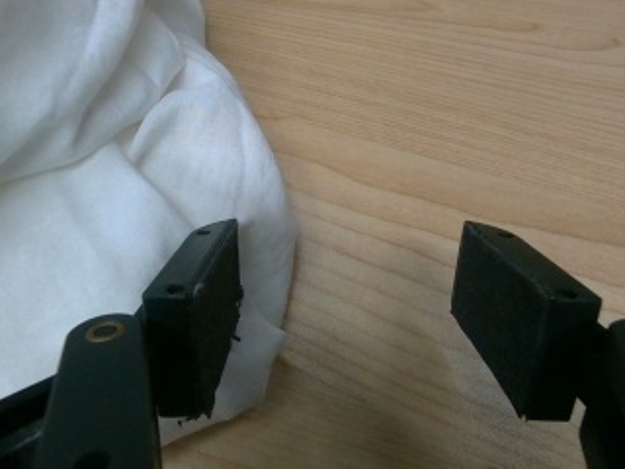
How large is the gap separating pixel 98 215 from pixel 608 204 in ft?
0.520

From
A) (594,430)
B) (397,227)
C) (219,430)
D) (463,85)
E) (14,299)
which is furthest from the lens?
(463,85)

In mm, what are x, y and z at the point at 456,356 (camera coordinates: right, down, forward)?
(42, 36, 124)

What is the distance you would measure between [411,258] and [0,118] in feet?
0.384

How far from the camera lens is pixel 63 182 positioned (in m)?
0.086

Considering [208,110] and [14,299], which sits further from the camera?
[208,110]

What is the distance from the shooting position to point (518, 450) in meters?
0.111

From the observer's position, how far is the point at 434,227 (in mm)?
146

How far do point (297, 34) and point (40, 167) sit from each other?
0.487 feet

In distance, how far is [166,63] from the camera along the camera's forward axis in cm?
12.2

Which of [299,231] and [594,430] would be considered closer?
[594,430]

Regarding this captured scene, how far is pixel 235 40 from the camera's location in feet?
0.654

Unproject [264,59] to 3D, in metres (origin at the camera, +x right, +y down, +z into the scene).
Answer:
(-0.022, -0.079, 0.192)

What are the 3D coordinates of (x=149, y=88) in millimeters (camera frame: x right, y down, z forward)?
(-47, -42, 122)

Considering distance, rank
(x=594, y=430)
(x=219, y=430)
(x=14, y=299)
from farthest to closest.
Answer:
1. (x=219, y=430)
2. (x=14, y=299)
3. (x=594, y=430)

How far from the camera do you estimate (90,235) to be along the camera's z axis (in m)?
0.082

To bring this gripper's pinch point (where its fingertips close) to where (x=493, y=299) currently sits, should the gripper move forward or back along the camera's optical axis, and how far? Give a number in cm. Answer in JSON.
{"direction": "back", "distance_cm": 2.7}

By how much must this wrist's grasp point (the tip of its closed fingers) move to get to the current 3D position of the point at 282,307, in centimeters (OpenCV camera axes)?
(-1.6, 1.5, 1.1)

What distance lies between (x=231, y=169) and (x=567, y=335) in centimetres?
7.7

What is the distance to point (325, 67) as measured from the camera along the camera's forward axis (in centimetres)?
18.7

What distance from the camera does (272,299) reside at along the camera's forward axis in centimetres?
11.2

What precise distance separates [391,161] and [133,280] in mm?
109

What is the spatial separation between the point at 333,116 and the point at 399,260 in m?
0.069

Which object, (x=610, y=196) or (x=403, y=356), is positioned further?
(x=610, y=196)

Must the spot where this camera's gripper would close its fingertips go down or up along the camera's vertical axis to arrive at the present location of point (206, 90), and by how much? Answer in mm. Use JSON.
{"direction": "up", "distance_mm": 49}

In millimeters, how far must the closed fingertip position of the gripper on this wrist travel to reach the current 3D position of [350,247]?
32

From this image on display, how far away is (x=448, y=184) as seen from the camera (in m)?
0.154
